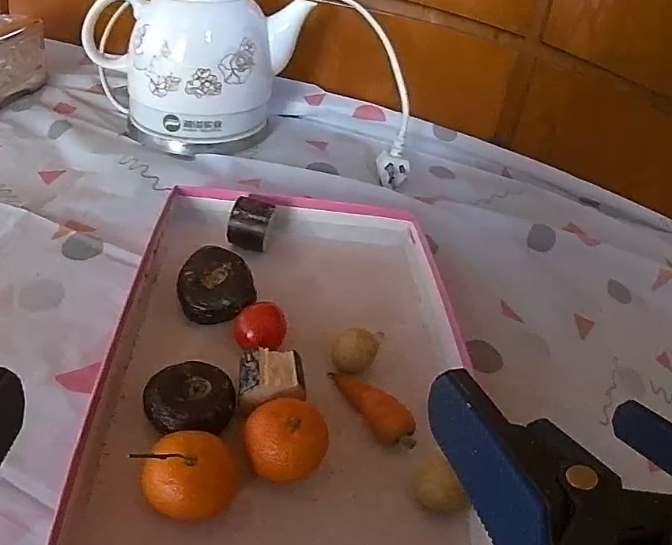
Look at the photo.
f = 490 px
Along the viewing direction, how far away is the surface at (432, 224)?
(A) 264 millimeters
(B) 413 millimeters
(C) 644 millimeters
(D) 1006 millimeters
B
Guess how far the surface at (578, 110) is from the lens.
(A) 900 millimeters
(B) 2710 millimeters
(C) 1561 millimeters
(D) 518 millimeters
D
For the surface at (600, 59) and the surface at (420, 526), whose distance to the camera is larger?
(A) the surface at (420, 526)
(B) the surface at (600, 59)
B
